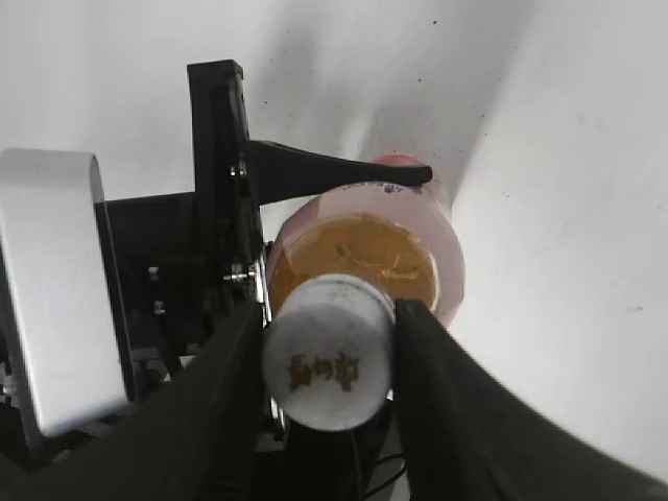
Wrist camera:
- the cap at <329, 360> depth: 3.9 inches
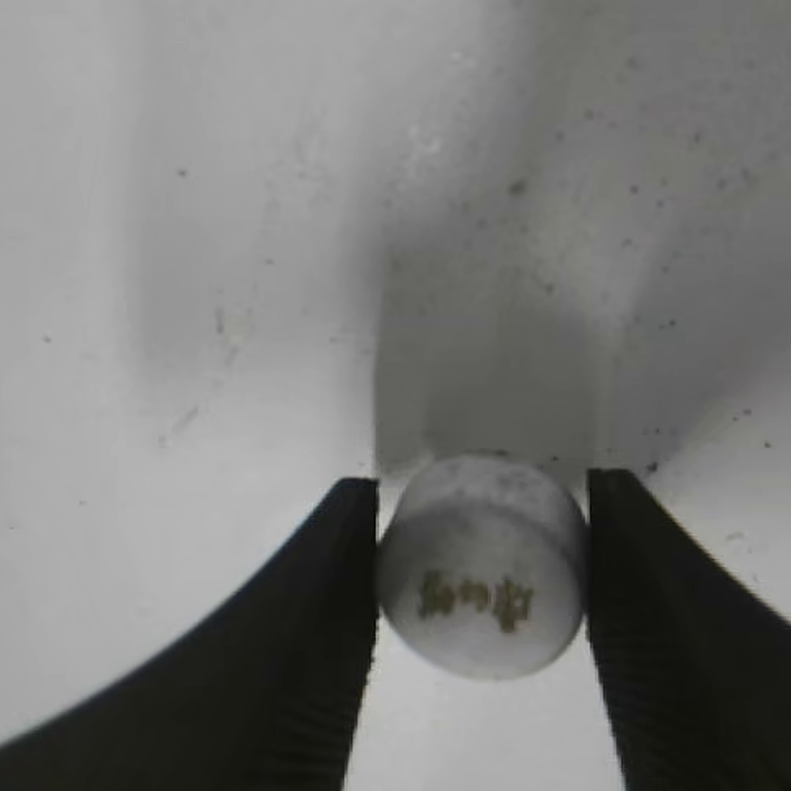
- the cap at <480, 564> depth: 4.1 inches
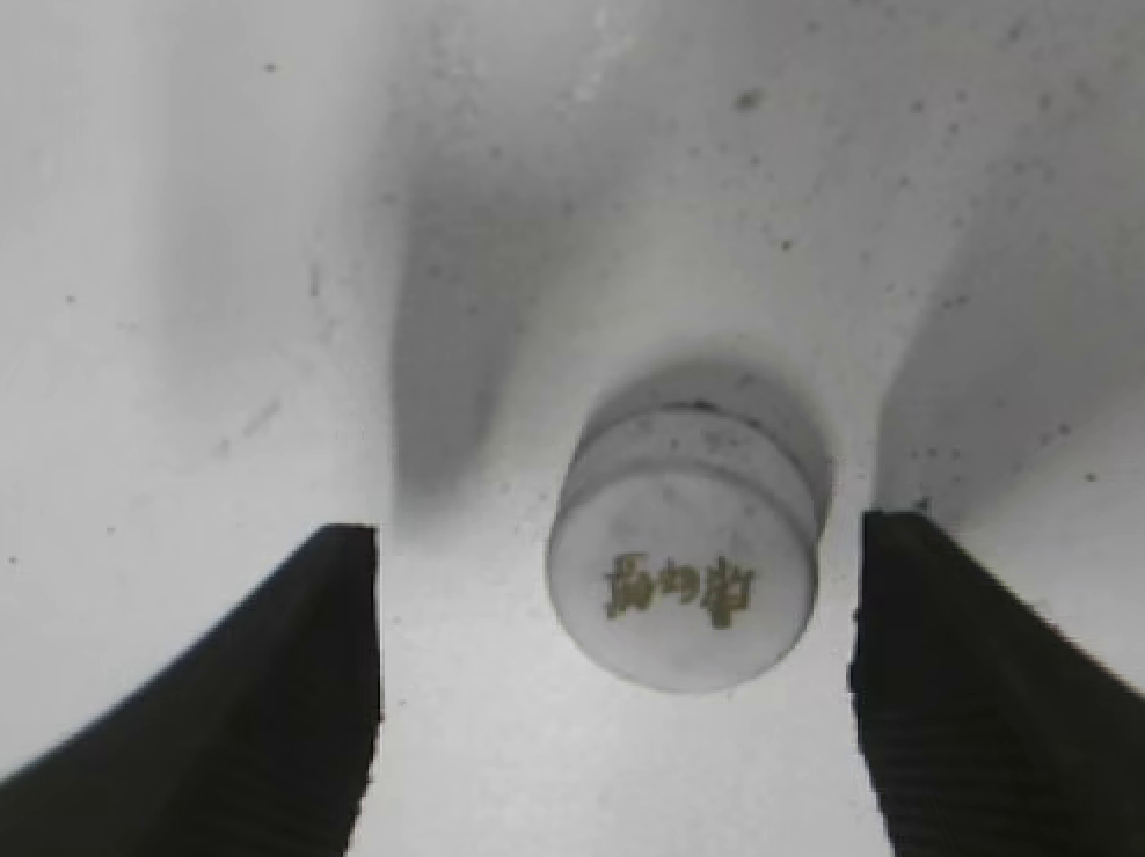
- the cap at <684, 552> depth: 4.4 inches
